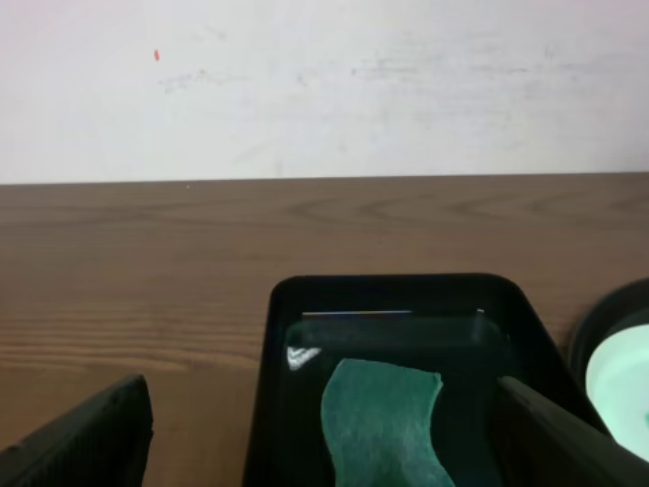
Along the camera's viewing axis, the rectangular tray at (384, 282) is three hundred forty-two millimetres out.
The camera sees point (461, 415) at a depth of two hundred seventy-eight millimetres.
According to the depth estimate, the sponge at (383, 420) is two hundred forty-five millimetres from the camera.
